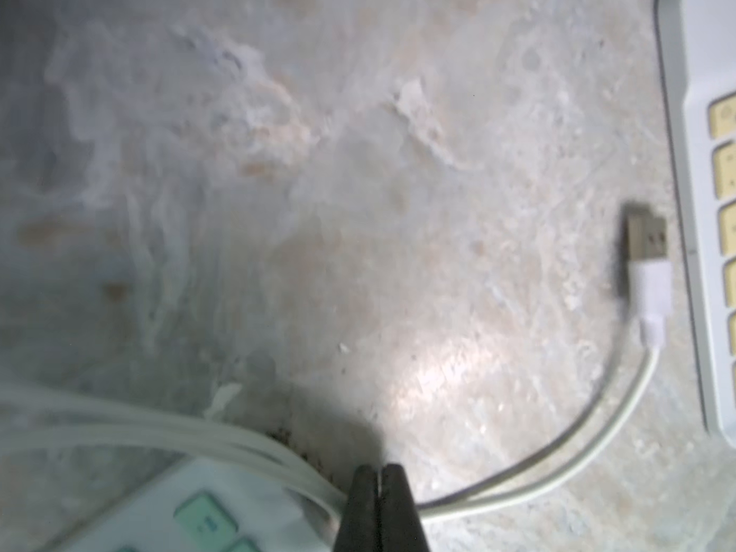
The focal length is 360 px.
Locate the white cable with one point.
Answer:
[653, 292]

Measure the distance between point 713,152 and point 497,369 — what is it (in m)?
0.089

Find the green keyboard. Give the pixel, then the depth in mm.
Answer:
(204, 523), 88 mm

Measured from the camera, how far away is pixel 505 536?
0.114 metres

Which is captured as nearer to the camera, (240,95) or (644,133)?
(240,95)

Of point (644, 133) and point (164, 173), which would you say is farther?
point (644, 133)

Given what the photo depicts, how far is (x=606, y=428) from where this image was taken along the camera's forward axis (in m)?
0.116

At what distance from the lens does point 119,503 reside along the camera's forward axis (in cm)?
8.6

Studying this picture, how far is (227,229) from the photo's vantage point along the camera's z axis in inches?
3.27

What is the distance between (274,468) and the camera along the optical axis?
0.281 ft

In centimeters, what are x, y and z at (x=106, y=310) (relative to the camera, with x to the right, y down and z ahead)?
(-5.8, 0.7, 8.1)

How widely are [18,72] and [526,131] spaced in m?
0.113

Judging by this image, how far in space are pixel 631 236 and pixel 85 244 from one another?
5.61 inches

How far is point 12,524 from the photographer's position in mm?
84

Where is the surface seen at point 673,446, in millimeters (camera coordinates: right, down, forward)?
(110, 57, 124)

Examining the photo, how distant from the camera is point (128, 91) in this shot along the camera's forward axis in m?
0.075

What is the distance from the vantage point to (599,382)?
0.113 meters

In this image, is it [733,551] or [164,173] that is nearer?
[164,173]

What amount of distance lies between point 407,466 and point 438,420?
0.015 m
